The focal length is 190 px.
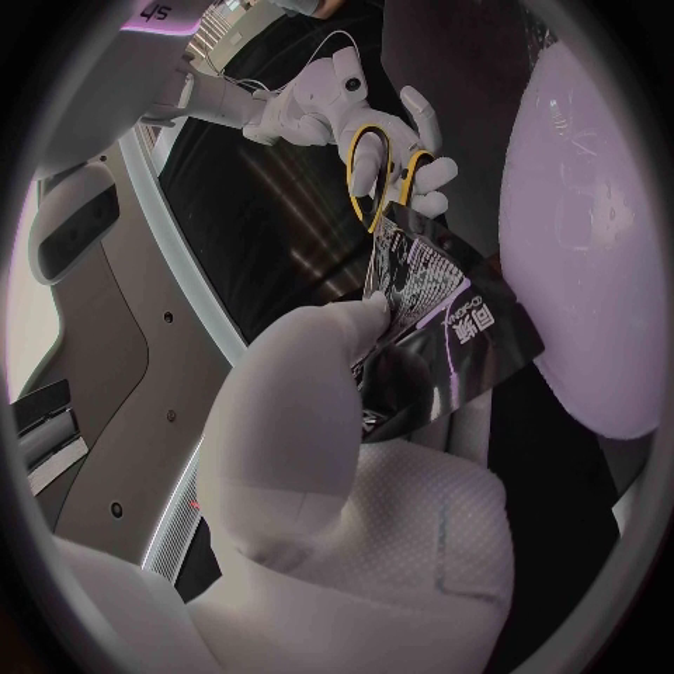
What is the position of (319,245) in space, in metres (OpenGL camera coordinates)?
(-0.135, 0.498, -1.222)

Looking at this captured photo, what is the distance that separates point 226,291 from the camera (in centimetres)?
137.4

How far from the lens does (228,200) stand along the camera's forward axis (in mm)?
1103

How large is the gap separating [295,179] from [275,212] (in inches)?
8.85

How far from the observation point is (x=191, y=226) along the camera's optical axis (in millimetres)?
1155

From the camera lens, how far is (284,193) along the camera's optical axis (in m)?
1.095

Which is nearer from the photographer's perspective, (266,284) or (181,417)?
(181,417)

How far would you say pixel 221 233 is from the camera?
1188mm

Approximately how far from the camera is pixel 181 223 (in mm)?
1144

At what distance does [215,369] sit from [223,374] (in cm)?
7.2

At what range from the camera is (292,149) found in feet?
3.192

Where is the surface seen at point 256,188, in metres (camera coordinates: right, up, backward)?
(-0.568, 0.812, -1.081)

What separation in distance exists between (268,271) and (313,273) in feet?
1.105

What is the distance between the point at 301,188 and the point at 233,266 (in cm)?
68.4

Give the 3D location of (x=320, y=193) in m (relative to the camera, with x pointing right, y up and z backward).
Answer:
(-0.119, 0.738, -1.083)

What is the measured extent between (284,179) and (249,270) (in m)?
0.586

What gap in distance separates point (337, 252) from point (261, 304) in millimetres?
674

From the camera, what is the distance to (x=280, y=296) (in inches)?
54.50

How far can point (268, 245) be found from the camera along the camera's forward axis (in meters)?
1.233
